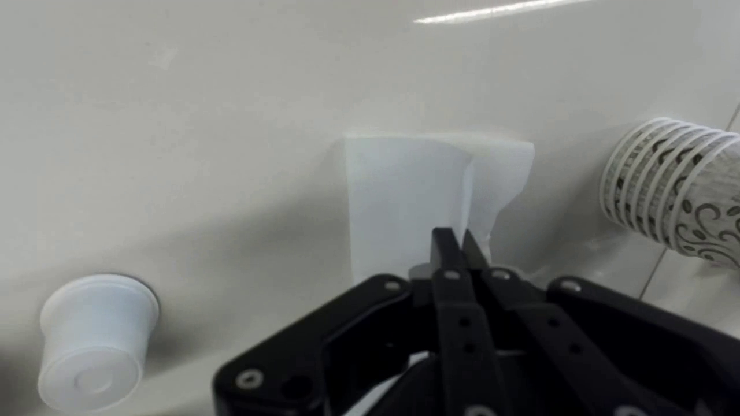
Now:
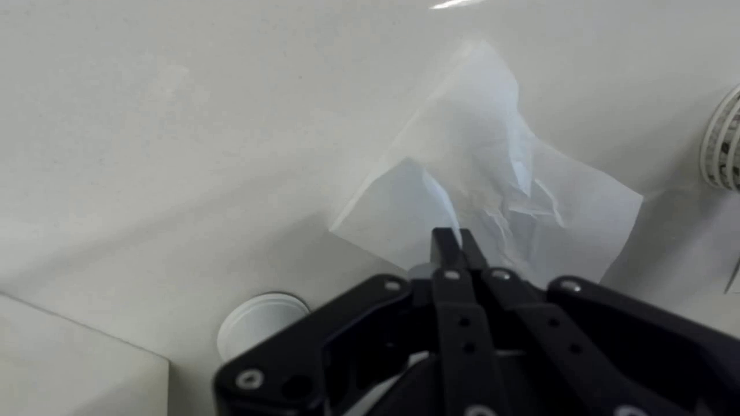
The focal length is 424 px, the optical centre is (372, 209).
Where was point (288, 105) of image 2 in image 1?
[134, 71]
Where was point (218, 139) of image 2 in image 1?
[47, 96]
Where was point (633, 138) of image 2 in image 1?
[530, 161]
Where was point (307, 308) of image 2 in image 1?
[155, 294]
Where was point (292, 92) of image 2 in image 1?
[139, 58]
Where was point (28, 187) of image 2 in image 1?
out of view
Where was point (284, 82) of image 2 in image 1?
[129, 45]
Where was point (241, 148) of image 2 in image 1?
[76, 110]
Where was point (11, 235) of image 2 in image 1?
out of view
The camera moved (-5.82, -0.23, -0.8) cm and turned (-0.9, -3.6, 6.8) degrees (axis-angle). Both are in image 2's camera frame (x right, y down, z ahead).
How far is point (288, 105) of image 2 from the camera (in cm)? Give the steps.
In image 1: (134, 71)
Lens distortion: small
Corrected for the turn = (134, 71) rotated by (0.9, 3.6, -6.8) degrees = (152, 95)
Disparity in x = 152 - 288 = -136 px
Pixels from centre = 152 - 372 = -220 px
Depth = (focal length * move right - pixels from centre * move ahead) / disparity = (424 * (-5.82) - (-220) * (-0.8)) / (-136) = (-2467.68 - 176) / (-136) = -2643.68 / (-136) = 19.4 cm
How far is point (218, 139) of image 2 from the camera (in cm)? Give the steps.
In image 1: (47, 96)
Lens distortion: small
Corrected for the turn = (47, 96) rotated by (0.9, 3.6, -6.8) degrees = (76, 130)
Disparity in x = 76 - 218 = -142 px
Pixels from centre = 76 - 372 = -296 px
Depth = (focal length * move right - pixels from centre * move ahead) / disparity = (424 * (-5.82) - (-296) * (-0.8)) / (-142) = (-2467.68 - 236.8) / (-142) = -2704.48 / (-142) = 19.0 cm
